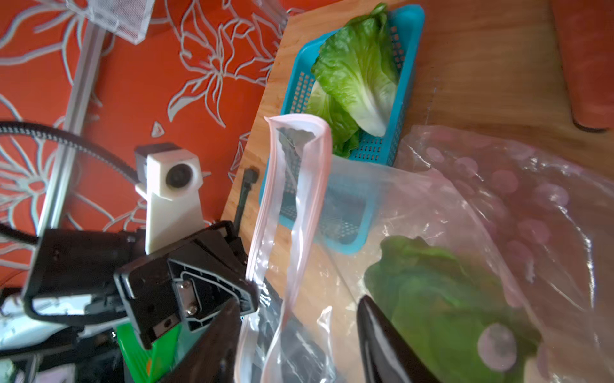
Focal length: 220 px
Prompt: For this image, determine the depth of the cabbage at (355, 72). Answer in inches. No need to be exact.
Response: approx. 13 inches

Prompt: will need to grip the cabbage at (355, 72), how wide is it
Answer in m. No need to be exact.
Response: approx. 0.12 meters

